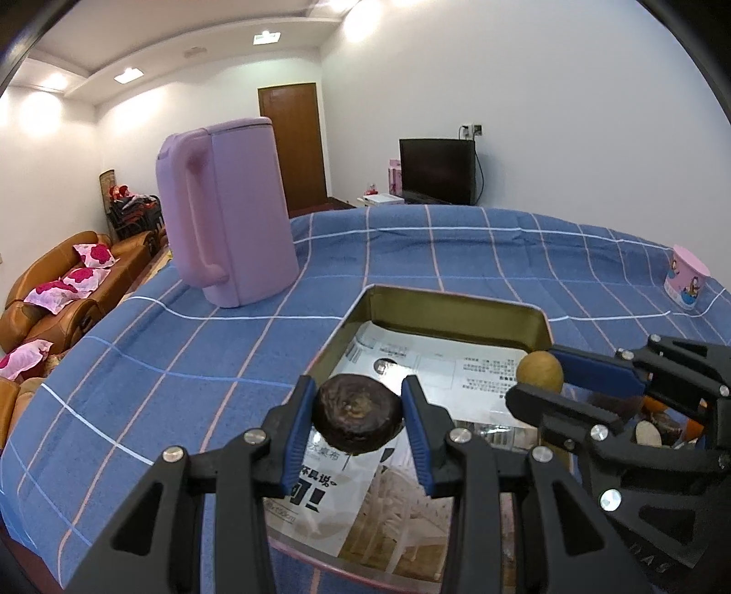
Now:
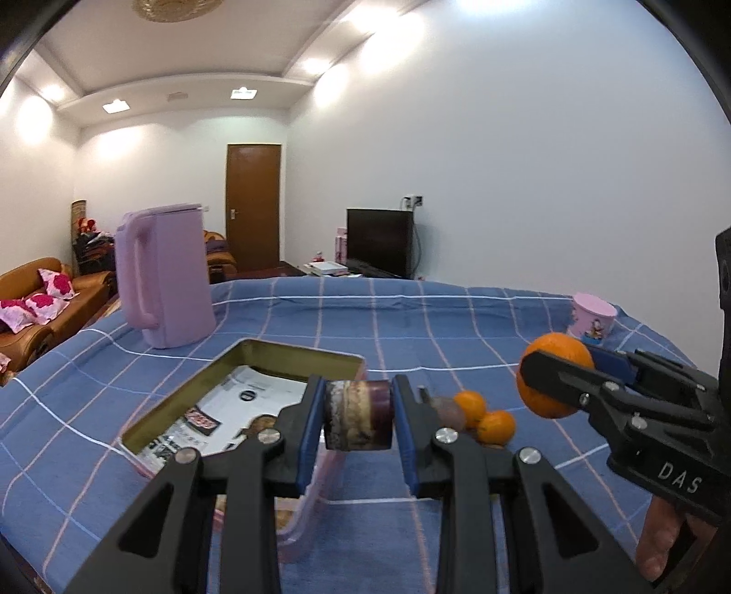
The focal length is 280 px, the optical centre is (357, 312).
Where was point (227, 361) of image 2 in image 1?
[354, 317]
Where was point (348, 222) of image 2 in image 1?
[402, 153]
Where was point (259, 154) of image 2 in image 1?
[293, 94]
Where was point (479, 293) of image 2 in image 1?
[590, 232]
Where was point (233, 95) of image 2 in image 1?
[256, 40]
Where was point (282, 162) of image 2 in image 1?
[319, 100]
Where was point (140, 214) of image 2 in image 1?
[189, 135]
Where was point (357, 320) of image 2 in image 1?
[477, 255]
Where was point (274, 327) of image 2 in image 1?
[381, 267]
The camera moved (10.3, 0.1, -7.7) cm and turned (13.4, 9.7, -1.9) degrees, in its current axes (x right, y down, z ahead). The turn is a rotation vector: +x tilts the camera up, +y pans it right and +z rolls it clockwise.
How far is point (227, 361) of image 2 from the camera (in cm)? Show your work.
Match in image 1: (354, 317)
Lens distortion: too large to triangulate
Depth by eye ≈ 28.1 cm
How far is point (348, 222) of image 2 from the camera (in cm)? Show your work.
Match in image 1: (402, 153)
Lens distortion: too large to triangulate
Depth by eye ≈ 220.9 cm
